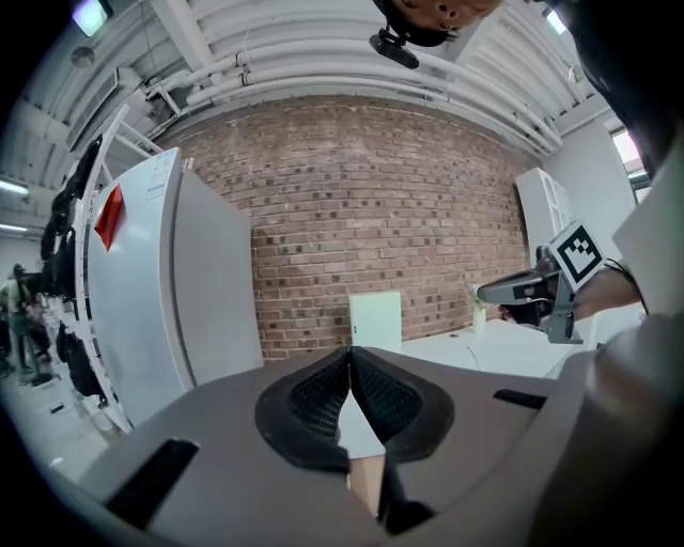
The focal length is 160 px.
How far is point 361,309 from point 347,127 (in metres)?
1.116

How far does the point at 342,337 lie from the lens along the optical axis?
849mm

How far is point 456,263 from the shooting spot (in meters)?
0.905

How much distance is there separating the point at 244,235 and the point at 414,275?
0.914 metres

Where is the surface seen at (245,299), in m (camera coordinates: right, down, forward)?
(-0.446, 0.128, 0.660)

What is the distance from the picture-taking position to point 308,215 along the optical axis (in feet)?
2.719

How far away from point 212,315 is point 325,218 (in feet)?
2.218

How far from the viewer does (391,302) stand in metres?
0.742

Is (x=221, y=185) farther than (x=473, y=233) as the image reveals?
No

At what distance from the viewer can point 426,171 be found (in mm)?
885

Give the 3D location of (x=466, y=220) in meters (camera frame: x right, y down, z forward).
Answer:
(0.830, -0.346, 0.911)

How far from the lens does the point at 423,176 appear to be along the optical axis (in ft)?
2.896

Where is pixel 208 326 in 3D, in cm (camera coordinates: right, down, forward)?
(-40.9, 16.7, 39.2)

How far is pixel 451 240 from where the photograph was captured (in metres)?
0.901

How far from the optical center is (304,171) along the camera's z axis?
2.695 feet

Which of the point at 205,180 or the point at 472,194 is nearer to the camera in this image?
the point at 205,180

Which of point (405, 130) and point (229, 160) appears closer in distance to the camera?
point (229, 160)

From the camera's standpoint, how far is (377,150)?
33.71 inches

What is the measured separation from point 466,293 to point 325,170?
117.2cm

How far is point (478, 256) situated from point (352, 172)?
100.0 cm

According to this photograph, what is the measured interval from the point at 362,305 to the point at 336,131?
1.056m
